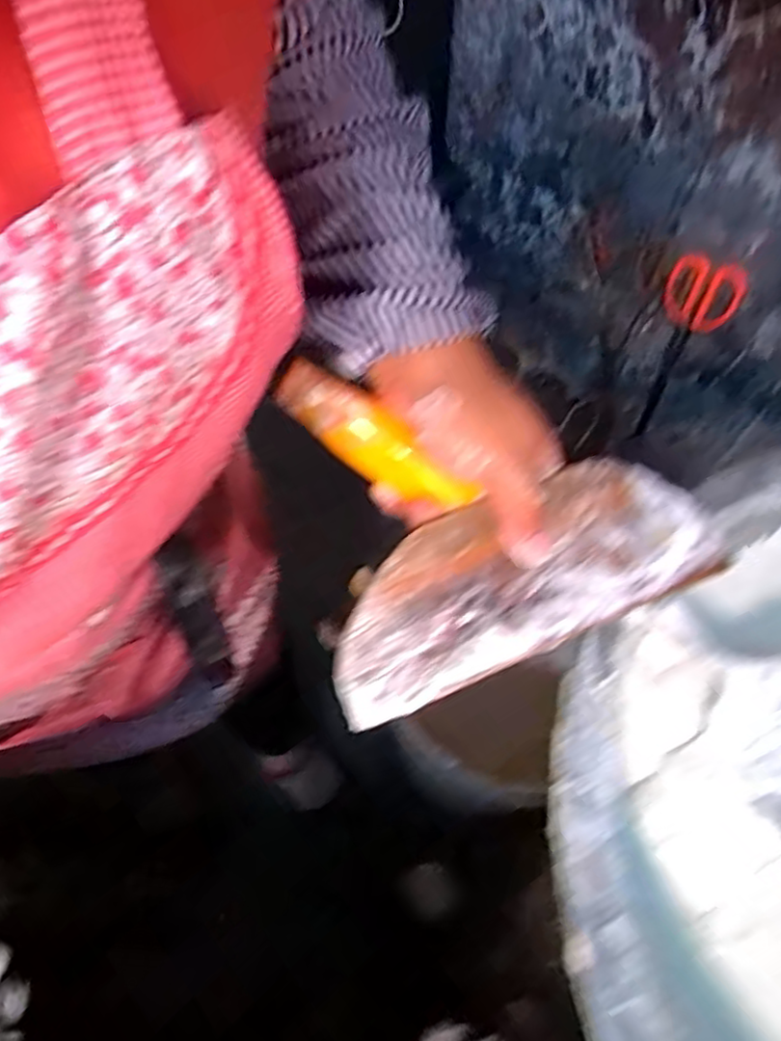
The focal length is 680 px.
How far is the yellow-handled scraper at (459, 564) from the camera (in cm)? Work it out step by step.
Edges: (275, 392), (726, 559)
Real span ≈ 22.9 cm
Span in the image = √((726 − 275)² + (559 − 392)²) = 481 px
Distance = focal length × real span / span in the image = 680 × 22.9 / 481 = 32.4 cm
